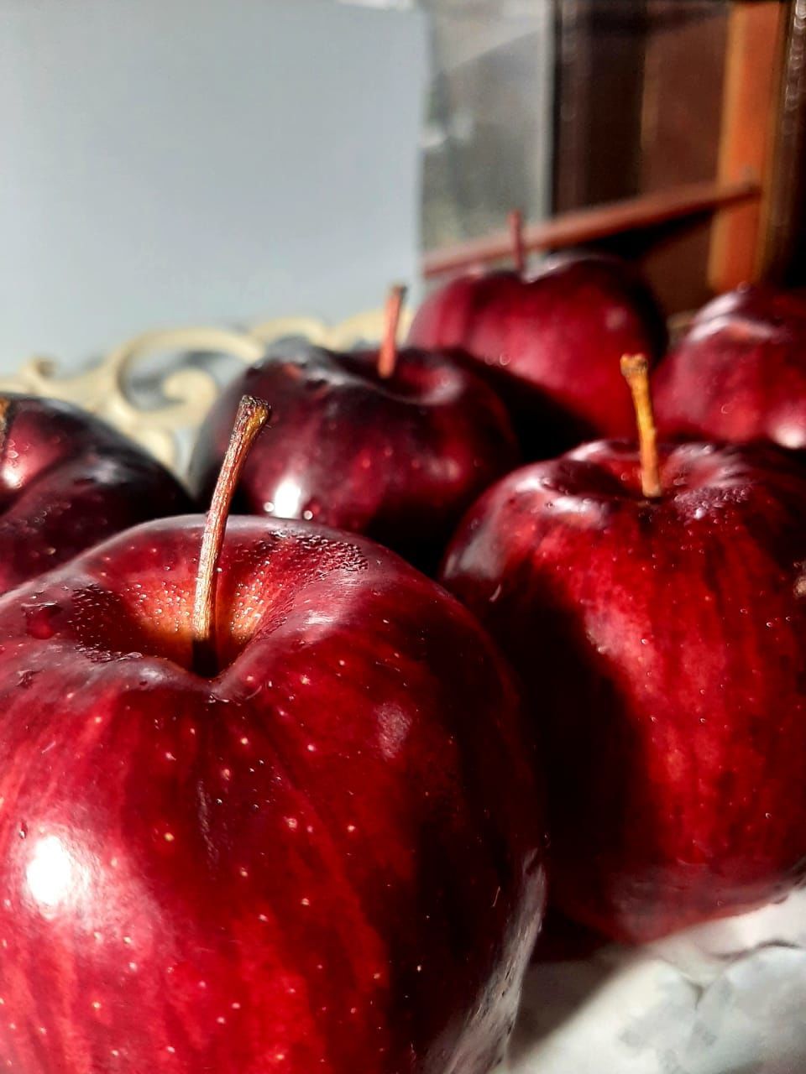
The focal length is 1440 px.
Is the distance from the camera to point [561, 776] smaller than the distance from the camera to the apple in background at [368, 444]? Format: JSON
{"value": true}
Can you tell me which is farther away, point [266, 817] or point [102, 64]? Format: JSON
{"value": "point [102, 64]"}
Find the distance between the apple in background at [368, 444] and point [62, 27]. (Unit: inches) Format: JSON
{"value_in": 8.3}
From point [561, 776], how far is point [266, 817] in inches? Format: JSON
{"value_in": 3.1}
